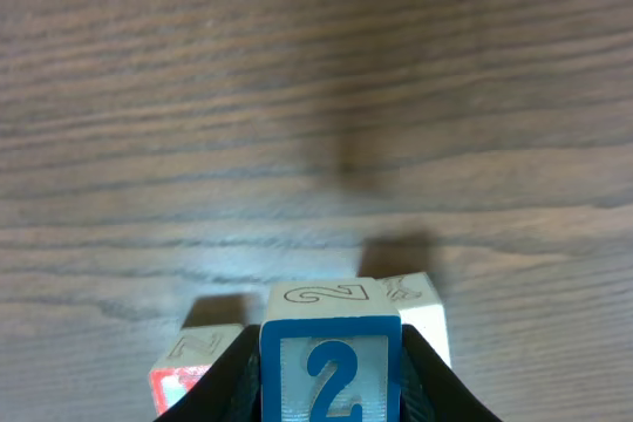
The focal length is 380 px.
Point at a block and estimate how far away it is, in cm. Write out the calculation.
Location: (331, 326)
Edge pixels: (260, 349), (400, 349)
Size in the image = 400 - 260 = 140 px
Physical size ≈ 3.0 cm
Distance = focal length × physical size / size in the image = 380 × 3.0 / 140 = 8.1 cm
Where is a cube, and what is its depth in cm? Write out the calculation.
Location: (412, 294)
Edge pixels: (399, 275), (449, 352)
Size in the image = √((449 - 399)² + (352 - 275)²) = 92 px
Physical size ≈ 3.5 cm
Distance = focal length × physical size / size in the image = 380 × 3.5 / 92 = 14.5 cm
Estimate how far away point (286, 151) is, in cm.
15.4
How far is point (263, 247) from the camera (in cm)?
16.4
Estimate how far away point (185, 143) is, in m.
0.155
